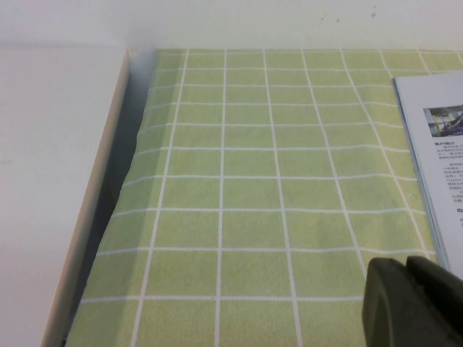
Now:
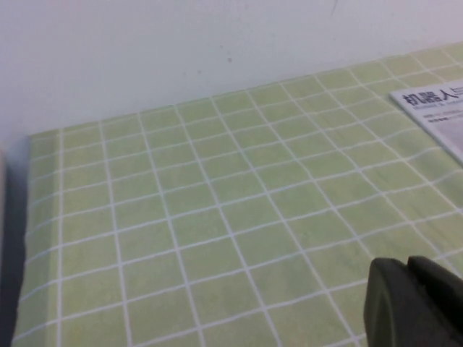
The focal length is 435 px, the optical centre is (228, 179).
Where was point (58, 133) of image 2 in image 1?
[184, 52]
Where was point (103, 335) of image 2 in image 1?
[195, 232]
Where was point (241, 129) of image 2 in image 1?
[366, 85]
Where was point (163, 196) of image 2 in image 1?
[274, 129]
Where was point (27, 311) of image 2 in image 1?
[131, 194]
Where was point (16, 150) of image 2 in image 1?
[142, 61]
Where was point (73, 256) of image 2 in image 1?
[180, 159]
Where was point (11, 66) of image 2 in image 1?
out of view
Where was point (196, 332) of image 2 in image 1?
[285, 254]
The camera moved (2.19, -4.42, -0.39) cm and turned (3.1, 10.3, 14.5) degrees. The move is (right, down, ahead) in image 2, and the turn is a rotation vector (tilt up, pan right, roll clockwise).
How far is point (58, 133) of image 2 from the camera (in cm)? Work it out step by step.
Same point in image 1: (184, 52)
Lens distortion: small
Without the rotation = (184, 52) rotated by (-3.1, -10.3, -14.5) degrees = (76, 98)
Disparity in y = 98 − 133 = -35 px
Pixels from centre = 98 − 179 = -81 px
Depth = (focal length × move down − pixels from centre × move ahead) / disparity = (435 × (-4.42) − (-81) × (-0.39)) / (-35) = (-1922.7 − 31.59) / (-35) = -1954.29 / (-35) = 55.8 cm
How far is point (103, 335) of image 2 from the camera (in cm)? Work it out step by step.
Same point in image 1: (195, 232)
Lens distortion: small
Without the rotation = (195, 232) rotated by (-3.1, -10.3, -14.5) degrees = (133, 275)
Disparity in y = 275 − 335 = -60 px
Pixels from centre = 275 − 179 = 96 px
Depth = (focal length × move down − pixels from centre × move ahead) / disparity = (435 × (-4.42) − 96 × (-0.39)) / (-60) = (-1922.7 − (-37.44)) / (-60) = -1885.26 / (-60) = 31.4 cm
